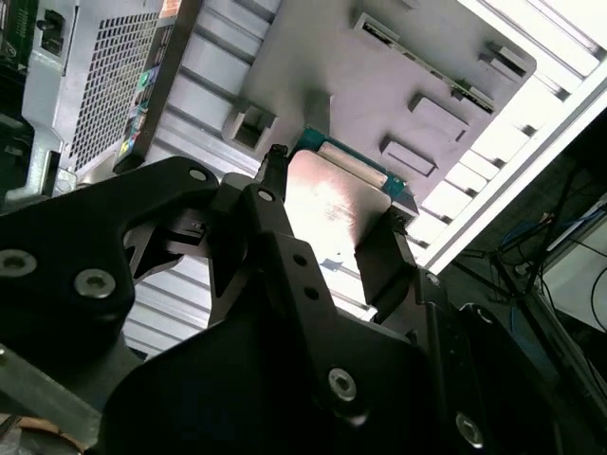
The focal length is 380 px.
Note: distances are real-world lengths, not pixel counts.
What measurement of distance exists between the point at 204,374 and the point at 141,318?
0.530 metres

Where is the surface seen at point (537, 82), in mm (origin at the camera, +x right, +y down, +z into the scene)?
(213, -130, 337)

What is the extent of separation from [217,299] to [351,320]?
0.126 ft

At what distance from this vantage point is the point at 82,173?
0.279m

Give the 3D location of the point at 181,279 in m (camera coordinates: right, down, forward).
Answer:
(-0.156, 0.069, 0.488)

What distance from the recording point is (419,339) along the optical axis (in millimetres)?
90

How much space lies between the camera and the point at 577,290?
1356 mm

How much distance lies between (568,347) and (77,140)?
1391 mm

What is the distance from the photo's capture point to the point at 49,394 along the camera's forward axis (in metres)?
0.055

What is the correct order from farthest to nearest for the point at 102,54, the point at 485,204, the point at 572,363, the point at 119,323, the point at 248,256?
the point at 572,363 > the point at 485,204 > the point at 102,54 > the point at 248,256 > the point at 119,323

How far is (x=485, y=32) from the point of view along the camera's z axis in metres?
0.312

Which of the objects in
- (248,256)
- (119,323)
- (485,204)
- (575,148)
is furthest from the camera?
(575,148)

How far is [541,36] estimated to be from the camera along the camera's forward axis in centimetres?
31.7

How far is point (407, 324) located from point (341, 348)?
39 mm

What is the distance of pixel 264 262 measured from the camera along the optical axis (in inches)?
3.40

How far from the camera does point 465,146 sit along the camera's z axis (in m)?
0.365

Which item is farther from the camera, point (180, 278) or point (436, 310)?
point (180, 278)

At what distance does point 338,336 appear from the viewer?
72 mm

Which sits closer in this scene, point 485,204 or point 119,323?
point 119,323

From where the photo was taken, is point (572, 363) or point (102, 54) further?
point (572, 363)

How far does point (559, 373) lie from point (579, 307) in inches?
24.30

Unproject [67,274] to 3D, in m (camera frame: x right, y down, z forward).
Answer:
(-0.039, 0.008, 0.062)

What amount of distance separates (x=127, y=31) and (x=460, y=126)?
0.280m
